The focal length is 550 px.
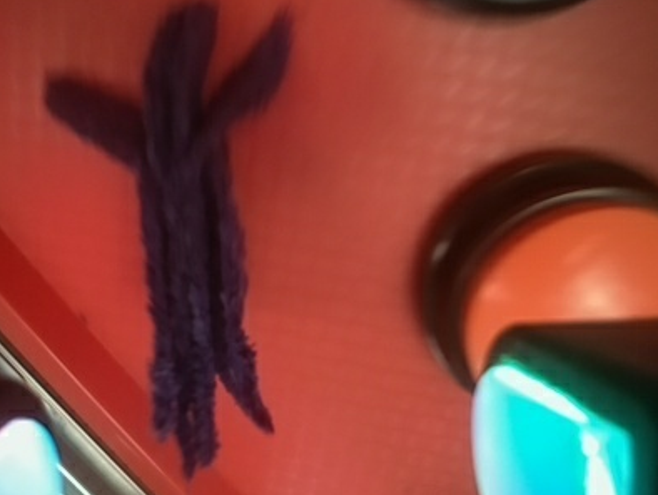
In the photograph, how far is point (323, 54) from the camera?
6.26 inches

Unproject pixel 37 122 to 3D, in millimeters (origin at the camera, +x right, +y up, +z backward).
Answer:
(-93, 40, -165)

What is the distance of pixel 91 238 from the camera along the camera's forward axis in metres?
0.179

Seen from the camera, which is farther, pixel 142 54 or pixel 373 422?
pixel 373 422

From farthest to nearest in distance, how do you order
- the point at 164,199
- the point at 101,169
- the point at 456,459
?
the point at 456,459 > the point at 101,169 > the point at 164,199

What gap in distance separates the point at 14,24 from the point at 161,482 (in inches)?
6.53

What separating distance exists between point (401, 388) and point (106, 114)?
13.4cm

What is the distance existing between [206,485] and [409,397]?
0.277ft

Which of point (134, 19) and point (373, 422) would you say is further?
point (373, 422)

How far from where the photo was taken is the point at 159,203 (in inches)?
5.55

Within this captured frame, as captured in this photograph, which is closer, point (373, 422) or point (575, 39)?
point (575, 39)

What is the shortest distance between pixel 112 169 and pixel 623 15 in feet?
0.521

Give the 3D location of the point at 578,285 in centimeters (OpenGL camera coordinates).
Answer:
(6.3, -1.0, -14.6)

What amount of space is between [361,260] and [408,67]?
0.200 feet

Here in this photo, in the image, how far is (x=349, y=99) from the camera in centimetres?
16.3

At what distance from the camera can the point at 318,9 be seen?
0.155 m

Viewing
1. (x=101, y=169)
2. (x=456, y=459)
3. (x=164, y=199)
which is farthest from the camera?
(x=456, y=459)

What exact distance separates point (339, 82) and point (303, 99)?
0.039 ft

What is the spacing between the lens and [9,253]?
17.7 centimetres

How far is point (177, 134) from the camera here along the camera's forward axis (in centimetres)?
14.0

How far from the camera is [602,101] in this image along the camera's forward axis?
164mm

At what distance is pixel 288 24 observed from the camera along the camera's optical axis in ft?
0.511

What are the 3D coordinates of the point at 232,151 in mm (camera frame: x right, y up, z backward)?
(-29, 30, -168)
